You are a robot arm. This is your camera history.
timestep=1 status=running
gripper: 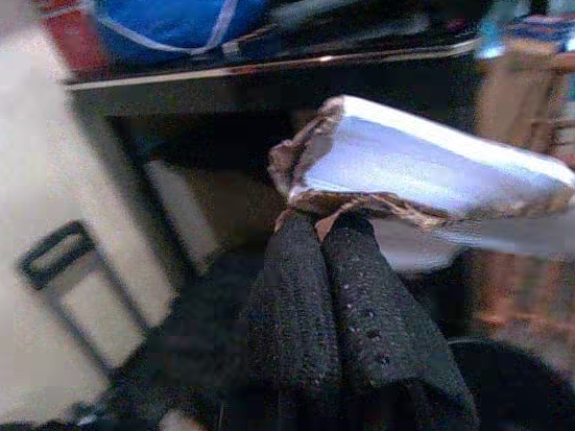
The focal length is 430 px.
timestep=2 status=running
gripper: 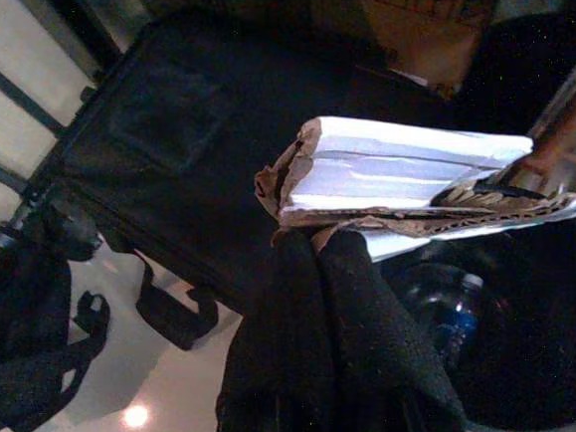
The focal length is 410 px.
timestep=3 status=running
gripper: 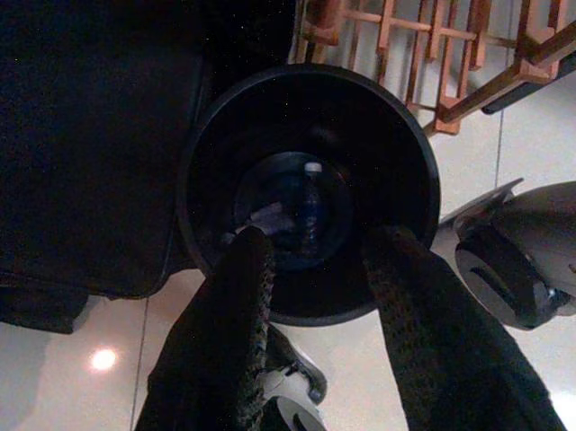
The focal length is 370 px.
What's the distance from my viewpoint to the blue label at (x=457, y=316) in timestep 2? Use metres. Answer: 0.583 m.
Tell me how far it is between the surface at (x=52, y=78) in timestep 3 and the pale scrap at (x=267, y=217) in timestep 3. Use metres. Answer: 0.346 m.
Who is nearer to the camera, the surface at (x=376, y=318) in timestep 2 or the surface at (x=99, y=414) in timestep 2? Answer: The surface at (x=376, y=318) in timestep 2.
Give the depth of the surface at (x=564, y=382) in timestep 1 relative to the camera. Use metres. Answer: 0.536 m.
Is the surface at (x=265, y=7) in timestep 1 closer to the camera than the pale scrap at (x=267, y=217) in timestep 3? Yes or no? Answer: No.
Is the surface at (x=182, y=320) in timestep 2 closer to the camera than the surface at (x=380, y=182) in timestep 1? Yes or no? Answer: No.
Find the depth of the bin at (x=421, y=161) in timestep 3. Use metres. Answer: 0.356 m.
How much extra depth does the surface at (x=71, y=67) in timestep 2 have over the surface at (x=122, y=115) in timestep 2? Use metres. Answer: 0.219 m.
